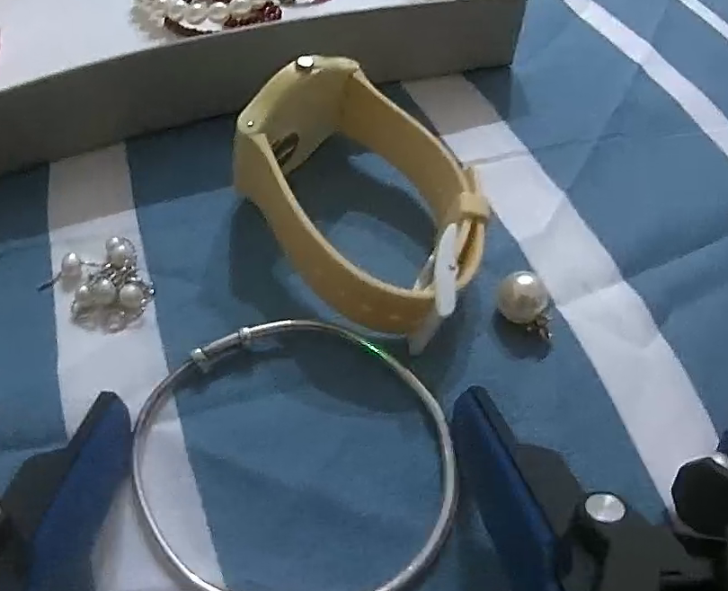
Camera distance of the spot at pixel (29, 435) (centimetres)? ~11.1 cm
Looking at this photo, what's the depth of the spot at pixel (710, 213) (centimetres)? ~17.7 cm
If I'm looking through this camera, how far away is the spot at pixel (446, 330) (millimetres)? ~140 mm
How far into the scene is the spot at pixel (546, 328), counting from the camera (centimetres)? ~14.2 cm
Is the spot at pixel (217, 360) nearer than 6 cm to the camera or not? no
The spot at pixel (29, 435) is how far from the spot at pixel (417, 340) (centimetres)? ~9.6 cm
